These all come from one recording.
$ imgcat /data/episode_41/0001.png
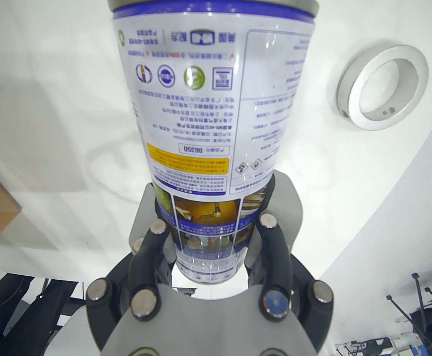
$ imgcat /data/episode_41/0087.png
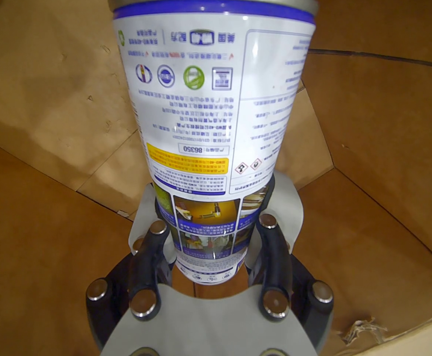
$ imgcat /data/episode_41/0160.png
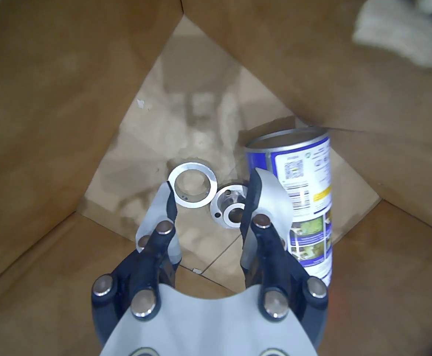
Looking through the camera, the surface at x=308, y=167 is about 12.8 centimeters away.
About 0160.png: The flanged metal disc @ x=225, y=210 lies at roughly 18.9 centimeters from the camera.
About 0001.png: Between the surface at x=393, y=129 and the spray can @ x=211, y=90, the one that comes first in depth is the spray can @ x=211, y=90.
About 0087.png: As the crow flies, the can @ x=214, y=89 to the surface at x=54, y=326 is 16.7 centimeters.
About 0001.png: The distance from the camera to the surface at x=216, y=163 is 6.6 centimeters.
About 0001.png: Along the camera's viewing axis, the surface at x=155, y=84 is 4.8 centimeters out.
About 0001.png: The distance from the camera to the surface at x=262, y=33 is 4.1 centimeters.
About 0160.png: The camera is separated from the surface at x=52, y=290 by 13.4 centimeters.
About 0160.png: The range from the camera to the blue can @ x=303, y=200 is 13.7 centimeters.
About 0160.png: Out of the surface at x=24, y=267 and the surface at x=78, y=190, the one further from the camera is the surface at x=78, y=190.
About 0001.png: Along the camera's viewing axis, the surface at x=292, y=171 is 15.7 centimeters out.
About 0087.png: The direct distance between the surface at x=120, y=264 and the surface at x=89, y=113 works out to 12.0 centimeters.
